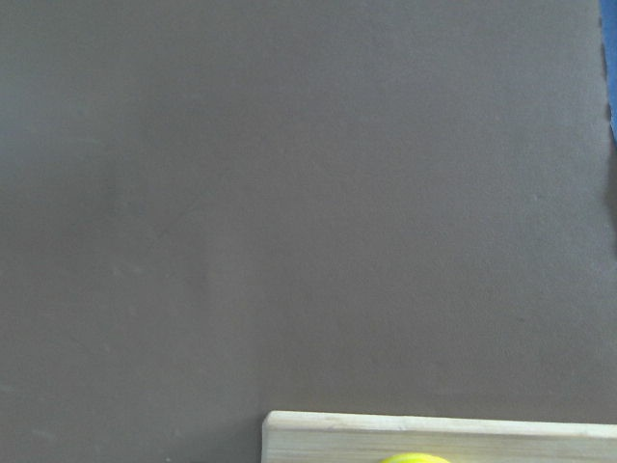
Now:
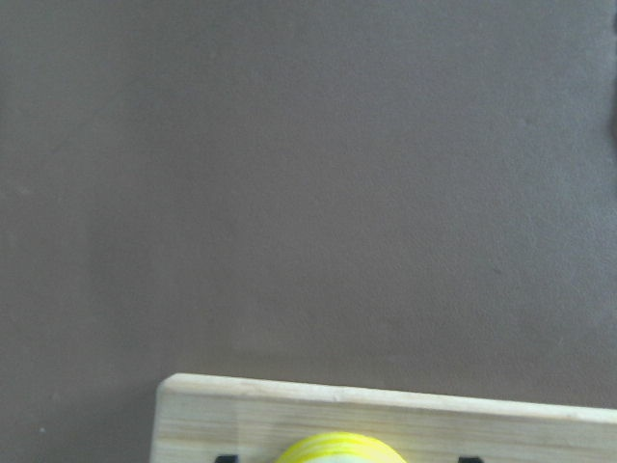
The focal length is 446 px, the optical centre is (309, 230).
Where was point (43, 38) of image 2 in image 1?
[141, 143]
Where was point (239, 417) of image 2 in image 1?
[328, 445]
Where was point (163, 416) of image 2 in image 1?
[270, 447]
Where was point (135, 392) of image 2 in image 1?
[239, 426]
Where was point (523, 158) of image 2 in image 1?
[537, 227]
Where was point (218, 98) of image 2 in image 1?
[288, 188]
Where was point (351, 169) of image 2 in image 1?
[399, 241]
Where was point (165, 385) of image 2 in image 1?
[268, 422]
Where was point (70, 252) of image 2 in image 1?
[179, 317]
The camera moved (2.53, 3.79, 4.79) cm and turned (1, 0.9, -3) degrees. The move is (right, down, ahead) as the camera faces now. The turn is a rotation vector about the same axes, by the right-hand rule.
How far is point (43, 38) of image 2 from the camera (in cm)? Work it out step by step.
Match in image 1: (141, 143)
Lens distortion: small
With the camera's turn undone = (141, 143) rotated by (-1, -0.9, 3) degrees = (138, 142)
Parallax in y = 142 − 38 = 104 px
Pixels from centre = 142 − 230 = -88 px
Depth = (focal length × move down − pixels from centre × move ahead) / parallax = (446 × 3.79 − (-88) × 4.79) / 104 = (1690.34 − (-421.52)) / 104 = 2111.86 / 104 = 20.3 cm
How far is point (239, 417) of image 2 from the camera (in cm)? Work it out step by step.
Match in image 1: (328, 445)
Lens distortion: small
With the camera's turn undone = (328, 445) rotated by (-1, -0.9, 3) degrees = (310, 455)
Parallax in x = 310 − 239 = 71 px
Pixels from centre = 310 − 309 = 1 px
Depth = (focal length × move right − pixels from centre × move ahead) / parallax = (446 × 2.53 − 1 × 4.79) / 71 = (1128.38 − 4.79) / 71 = 1123.59 / 71 = 15.8 cm
